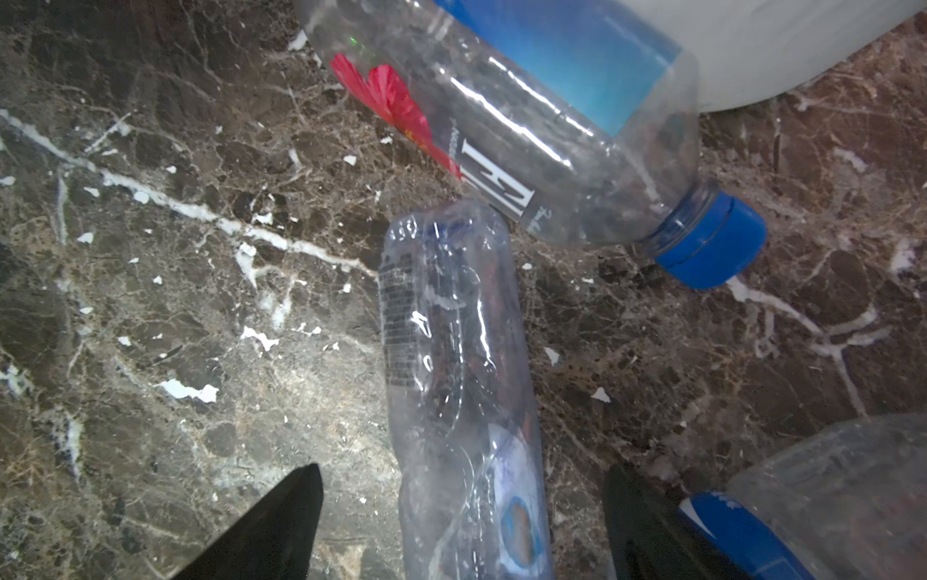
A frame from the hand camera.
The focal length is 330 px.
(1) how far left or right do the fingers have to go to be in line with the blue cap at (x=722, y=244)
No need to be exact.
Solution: 9 centimetres to the right to line up with the blue cap at (x=722, y=244).
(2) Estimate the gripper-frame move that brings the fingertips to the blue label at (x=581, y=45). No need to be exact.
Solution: Measured from the fingertips in the gripper's frame, the blue label at (x=581, y=45) lies 4 centimetres to the right, 11 centimetres up and 6 centimetres forward.
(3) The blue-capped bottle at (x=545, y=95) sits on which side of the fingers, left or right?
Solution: The blue-capped bottle at (x=545, y=95)? right.
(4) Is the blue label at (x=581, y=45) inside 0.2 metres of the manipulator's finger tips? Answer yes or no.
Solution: Yes.
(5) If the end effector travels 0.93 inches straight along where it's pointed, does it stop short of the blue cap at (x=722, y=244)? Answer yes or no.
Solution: Yes.
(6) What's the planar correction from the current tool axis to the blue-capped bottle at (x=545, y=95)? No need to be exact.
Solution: In the gripper's frame, pointing the fingers straight at the blue-capped bottle at (x=545, y=95) calls for a shift of 3 centimetres to the right and 9 centimetres up.
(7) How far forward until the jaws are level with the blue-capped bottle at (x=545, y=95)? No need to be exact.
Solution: The blue-capped bottle at (x=545, y=95) is 5 centimetres ahead.
